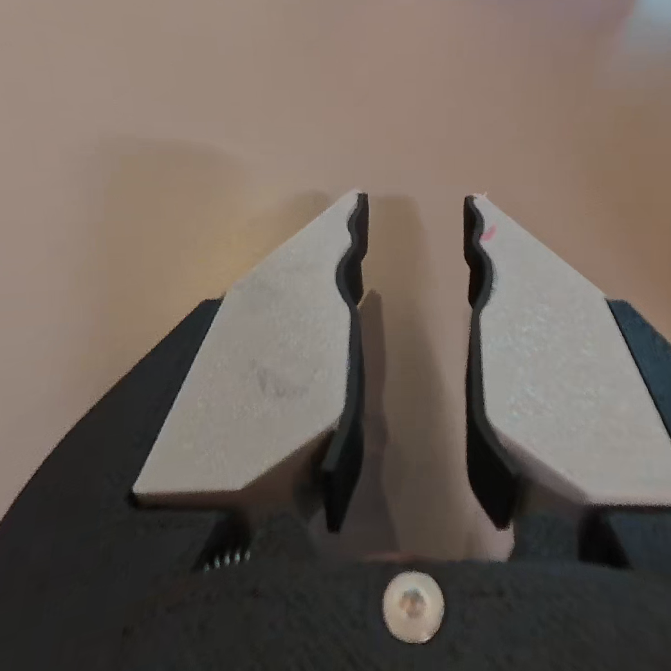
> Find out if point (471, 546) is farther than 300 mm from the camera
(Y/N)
N
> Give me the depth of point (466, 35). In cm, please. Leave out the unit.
21.9
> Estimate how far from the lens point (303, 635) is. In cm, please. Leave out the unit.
5.5
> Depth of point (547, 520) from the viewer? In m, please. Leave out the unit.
0.062
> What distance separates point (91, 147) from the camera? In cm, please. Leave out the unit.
19.6
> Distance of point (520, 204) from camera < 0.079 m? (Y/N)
N
